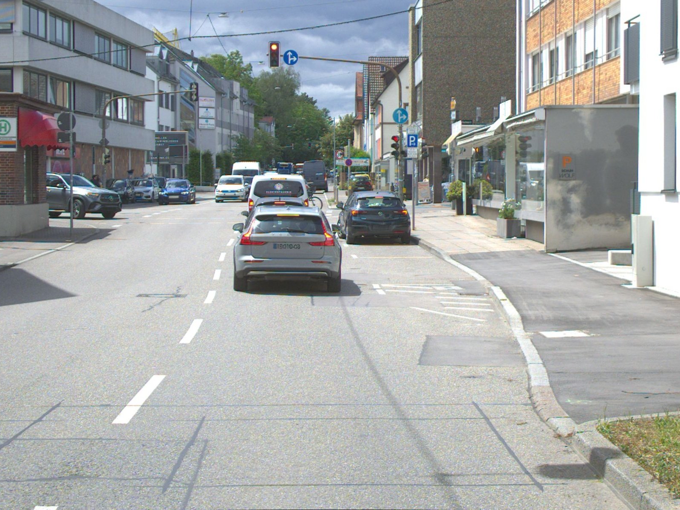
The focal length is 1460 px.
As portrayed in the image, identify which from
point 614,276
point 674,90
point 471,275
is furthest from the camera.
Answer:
point 471,275

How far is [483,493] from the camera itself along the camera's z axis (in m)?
8.24

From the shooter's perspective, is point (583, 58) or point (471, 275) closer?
point (471, 275)

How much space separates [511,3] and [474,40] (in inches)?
100

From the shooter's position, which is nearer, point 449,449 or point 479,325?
point 449,449

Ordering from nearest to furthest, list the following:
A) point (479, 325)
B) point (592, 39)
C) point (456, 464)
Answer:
1. point (456, 464)
2. point (479, 325)
3. point (592, 39)

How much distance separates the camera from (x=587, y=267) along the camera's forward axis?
98.9 feet

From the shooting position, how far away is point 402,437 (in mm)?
9952

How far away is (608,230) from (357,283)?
8.54 metres

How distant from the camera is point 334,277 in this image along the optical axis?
80.6 ft

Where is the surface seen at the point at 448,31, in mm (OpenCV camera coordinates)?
(5333, -10929, 71651)

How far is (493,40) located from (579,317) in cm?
5371

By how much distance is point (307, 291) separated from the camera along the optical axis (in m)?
25.8

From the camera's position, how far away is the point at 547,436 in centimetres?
994

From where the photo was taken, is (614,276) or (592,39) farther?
(592,39)

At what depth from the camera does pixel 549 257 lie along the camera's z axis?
33256 mm

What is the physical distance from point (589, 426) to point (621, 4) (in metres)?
31.2

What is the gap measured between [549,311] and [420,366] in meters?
6.20

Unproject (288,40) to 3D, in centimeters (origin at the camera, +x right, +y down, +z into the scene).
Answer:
(-191, -793, 5409)

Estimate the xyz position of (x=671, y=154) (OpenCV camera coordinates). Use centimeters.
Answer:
(548, -165, 2410)

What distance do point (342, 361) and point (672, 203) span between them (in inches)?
424

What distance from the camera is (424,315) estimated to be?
20936 millimetres

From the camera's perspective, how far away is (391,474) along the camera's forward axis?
28.3 feet
